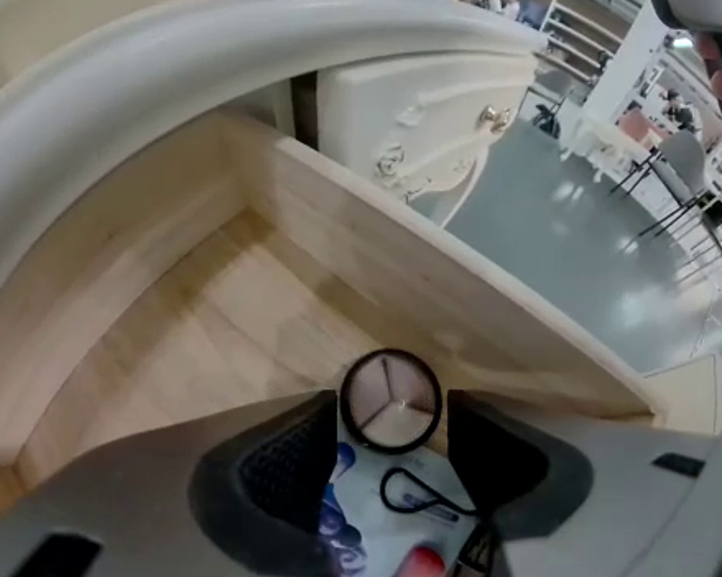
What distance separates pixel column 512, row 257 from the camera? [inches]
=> 42.9 in
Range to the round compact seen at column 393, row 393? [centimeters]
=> 10.4 cm
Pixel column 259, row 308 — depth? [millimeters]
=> 146 mm
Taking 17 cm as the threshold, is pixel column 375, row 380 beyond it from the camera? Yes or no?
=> no
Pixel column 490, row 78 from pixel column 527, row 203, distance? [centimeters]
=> 146.8 cm
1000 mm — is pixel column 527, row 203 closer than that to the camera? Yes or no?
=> no
